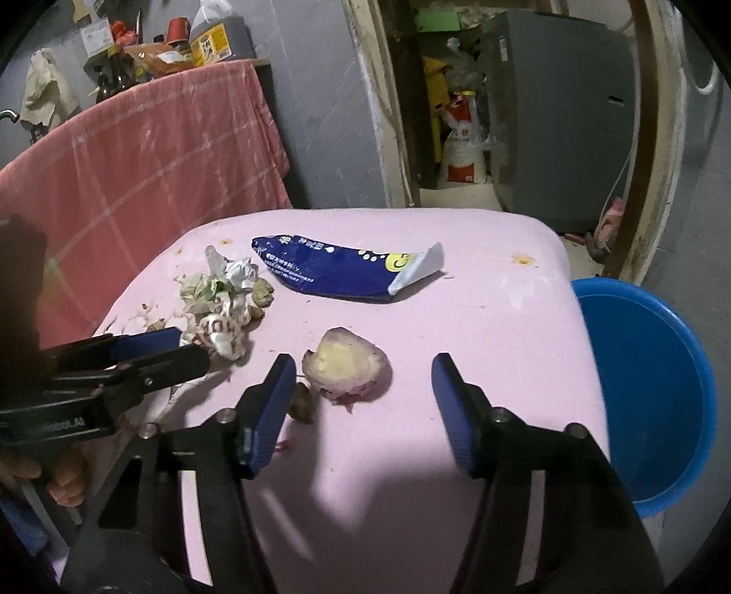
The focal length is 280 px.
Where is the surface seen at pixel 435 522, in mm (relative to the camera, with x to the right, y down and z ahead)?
(28, 86, 75)

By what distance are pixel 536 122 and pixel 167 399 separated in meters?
1.047

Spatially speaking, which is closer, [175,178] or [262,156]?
[175,178]

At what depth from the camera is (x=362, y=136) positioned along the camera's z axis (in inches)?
22.01

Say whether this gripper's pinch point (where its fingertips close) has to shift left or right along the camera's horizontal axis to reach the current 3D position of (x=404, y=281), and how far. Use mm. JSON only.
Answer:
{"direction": "right", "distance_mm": 24}

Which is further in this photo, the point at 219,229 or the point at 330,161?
the point at 330,161

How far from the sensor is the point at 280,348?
6.30 inches

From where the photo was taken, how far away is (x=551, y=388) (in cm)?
10.2

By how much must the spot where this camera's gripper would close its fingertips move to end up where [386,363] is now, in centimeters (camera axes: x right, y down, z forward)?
(1.1, -0.1, 0.4)

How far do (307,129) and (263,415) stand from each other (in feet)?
2.130

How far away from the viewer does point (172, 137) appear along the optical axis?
1.003ft

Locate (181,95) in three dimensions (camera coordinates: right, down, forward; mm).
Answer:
(-279, -305, 289)

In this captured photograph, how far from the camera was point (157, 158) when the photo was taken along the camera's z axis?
0.960 feet

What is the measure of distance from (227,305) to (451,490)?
172mm

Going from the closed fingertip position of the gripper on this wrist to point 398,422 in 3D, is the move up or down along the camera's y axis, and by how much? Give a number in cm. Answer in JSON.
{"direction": "down", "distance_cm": 2.0}

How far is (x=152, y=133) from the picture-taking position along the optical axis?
27.0 centimetres

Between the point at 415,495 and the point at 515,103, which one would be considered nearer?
the point at 415,495

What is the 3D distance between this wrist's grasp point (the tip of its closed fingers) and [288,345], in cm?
5.4

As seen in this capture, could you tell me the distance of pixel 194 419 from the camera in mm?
122

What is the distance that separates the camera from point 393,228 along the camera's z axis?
0.773 ft

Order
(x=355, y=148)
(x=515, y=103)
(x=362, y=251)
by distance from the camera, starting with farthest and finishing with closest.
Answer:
1. (x=515, y=103)
2. (x=355, y=148)
3. (x=362, y=251)

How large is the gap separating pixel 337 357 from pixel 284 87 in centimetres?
63.6

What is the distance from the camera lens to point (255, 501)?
8.9 cm

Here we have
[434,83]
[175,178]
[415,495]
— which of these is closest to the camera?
[415,495]

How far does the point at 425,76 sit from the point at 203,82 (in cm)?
116.5

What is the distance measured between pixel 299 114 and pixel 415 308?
59.1 cm

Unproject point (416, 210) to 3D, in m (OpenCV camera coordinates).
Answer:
(0.055, -0.078, 0.260)
